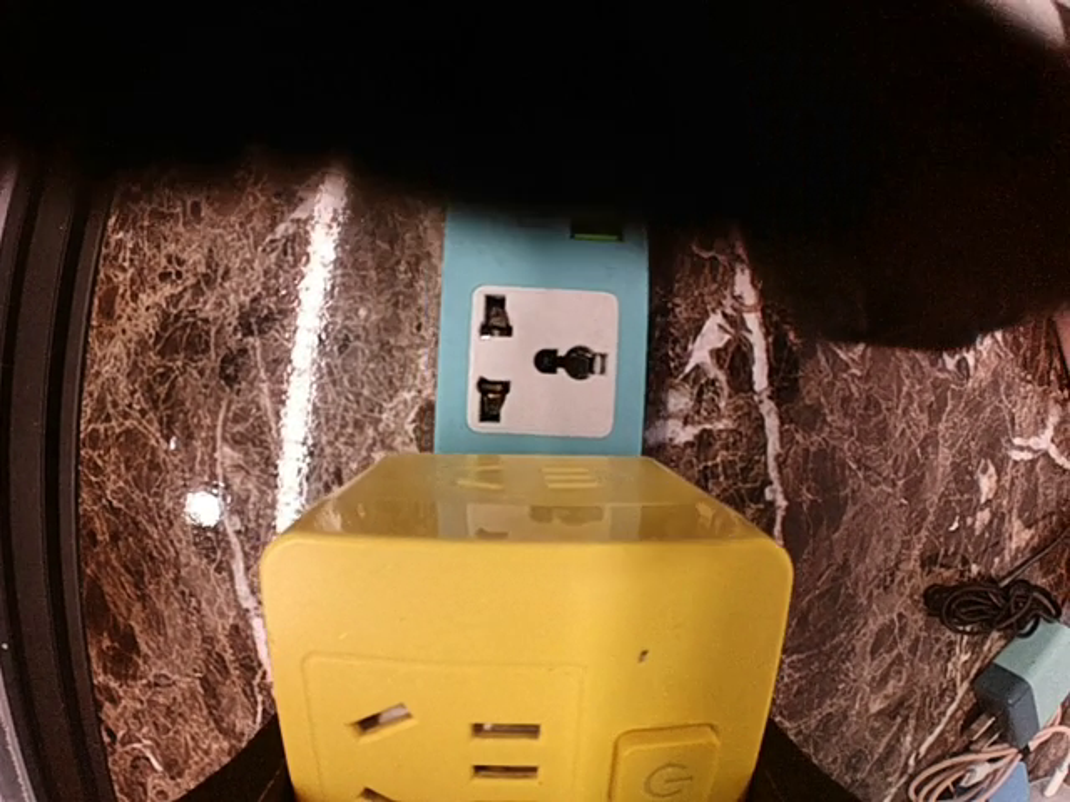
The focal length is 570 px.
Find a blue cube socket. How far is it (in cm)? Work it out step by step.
Position in the image: (544, 293)
Edges: (440, 329), (645, 336)
Apparent span = sqrt((645 - 440)^2 + (336 - 329)^2) = 205 px
True span ≈ 4.7 cm
Depth = focal length * true span / apparent span = 570 * 4.7 / 205 = 13.1 cm
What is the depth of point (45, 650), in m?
0.16
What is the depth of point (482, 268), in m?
0.13
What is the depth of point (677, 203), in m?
0.16
